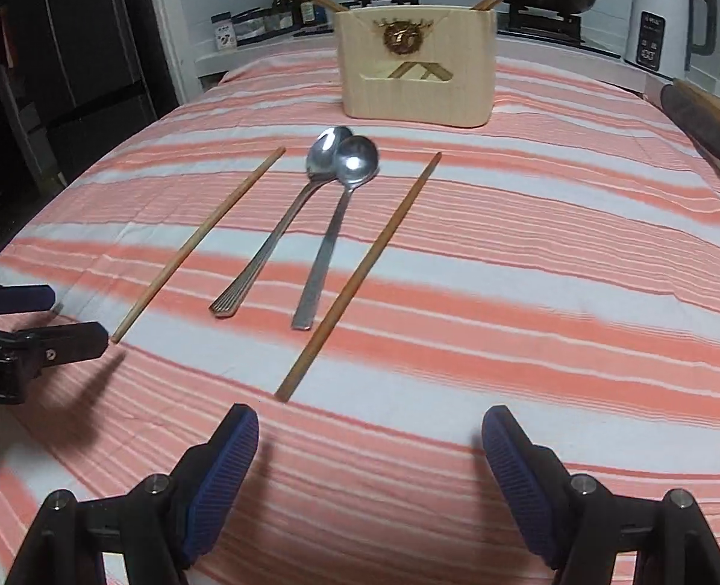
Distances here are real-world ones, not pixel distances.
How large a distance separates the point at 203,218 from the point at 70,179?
1.587m

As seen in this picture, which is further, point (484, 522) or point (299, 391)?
point (299, 391)

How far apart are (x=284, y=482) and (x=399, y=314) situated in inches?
3.72

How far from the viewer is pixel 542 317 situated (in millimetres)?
168

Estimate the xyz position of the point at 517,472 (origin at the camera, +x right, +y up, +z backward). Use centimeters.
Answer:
(4.3, -4.9, -8.6)

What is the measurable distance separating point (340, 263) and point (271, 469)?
0.387 ft

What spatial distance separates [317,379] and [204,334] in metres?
0.070

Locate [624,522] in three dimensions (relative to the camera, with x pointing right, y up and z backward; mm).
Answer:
(62, -53, -57)

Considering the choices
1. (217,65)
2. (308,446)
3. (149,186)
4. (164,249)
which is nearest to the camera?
(308,446)

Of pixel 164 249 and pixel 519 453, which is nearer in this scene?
pixel 519 453

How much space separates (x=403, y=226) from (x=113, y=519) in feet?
0.692

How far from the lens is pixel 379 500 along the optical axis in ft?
0.384

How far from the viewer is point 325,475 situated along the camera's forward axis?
0.126 meters

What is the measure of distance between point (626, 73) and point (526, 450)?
0.749m

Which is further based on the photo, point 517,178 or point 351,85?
point 351,85

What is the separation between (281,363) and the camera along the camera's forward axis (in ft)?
0.539

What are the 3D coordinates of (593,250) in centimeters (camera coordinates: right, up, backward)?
(14.5, 2.8, -19.7)

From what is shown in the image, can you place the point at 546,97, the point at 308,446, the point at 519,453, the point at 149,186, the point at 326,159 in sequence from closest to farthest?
the point at 519,453 → the point at 308,446 → the point at 326,159 → the point at 149,186 → the point at 546,97

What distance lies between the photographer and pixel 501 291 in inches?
7.17

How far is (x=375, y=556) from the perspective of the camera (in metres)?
0.102

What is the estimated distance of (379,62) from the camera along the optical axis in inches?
12.72

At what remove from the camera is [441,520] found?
0.109 m

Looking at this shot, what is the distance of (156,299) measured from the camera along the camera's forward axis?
20.7cm
